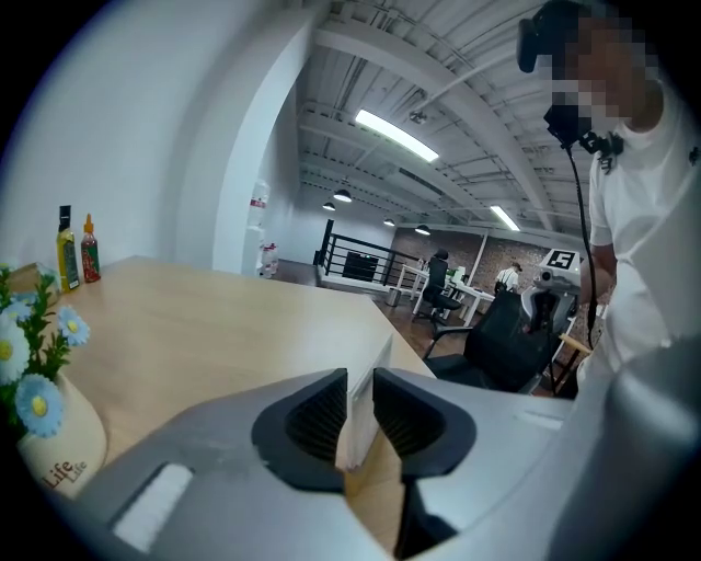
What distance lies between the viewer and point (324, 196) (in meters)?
4.309

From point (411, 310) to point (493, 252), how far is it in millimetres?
2889

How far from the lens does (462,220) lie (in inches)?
154.08

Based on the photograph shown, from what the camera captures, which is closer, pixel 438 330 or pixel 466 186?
pixel 438 330

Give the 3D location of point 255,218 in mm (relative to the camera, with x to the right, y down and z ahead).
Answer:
(-897, -608, 1333)

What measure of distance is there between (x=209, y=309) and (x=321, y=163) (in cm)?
423.4

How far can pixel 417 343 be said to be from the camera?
5.877ft

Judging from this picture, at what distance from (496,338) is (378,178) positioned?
4.158 m

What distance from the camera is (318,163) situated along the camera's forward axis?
3.325 meters

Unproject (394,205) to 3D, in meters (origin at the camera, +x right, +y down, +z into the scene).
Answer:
(1.214, -2.329, 4.510)

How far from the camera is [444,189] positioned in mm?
2823

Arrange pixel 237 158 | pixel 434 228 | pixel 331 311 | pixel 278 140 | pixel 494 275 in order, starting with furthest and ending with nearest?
pixel 434 228 > pixel 494 275 > pixel 278 140 > pixel 237 158 > pixel 331 311

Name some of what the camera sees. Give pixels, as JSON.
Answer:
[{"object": "card stand", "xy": [364, 378]}]

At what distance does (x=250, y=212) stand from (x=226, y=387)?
1.546 m

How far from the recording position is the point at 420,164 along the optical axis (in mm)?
2545

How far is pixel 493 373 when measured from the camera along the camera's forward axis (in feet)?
2.302

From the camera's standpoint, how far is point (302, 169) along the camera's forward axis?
382.6cm

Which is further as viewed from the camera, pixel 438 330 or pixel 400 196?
pixel 400 196
